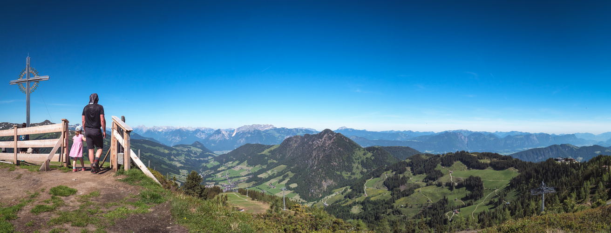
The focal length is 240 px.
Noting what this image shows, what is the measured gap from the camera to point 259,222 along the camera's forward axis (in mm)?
11320

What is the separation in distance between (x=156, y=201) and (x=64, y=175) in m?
6.74

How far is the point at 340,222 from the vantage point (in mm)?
16859

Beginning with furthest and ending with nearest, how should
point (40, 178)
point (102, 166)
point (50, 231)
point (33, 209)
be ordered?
point (102, 166) → point (40, 178) → point (33, 209) → point (50, 231)

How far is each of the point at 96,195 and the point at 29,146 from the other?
38.1 ft

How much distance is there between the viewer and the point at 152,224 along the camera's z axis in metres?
8.34

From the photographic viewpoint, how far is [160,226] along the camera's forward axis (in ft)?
27.2

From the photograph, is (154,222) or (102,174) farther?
(102,174)

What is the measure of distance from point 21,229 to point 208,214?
5.18 metres

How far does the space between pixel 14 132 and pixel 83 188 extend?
37.1 feet

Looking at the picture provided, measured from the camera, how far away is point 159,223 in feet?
27.6

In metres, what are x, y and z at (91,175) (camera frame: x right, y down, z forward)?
(-11.50, 3.17, 12.79)

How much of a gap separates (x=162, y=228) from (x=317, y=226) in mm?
9281

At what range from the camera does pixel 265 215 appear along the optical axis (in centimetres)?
1521

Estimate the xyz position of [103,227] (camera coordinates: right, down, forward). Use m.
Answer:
(-6.44, 3.53, 7.59)

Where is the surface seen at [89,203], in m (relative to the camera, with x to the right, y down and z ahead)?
(-8.31, 3.34, 9.16)

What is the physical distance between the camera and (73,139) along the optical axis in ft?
46.3

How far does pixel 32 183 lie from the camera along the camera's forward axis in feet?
36.6

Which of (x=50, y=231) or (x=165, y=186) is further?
(x=165, y=186)

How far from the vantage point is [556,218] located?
15.5 m

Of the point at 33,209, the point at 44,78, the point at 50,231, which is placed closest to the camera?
the point at 50,231

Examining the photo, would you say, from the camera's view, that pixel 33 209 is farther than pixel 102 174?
No

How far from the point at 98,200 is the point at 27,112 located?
23114 millimetres
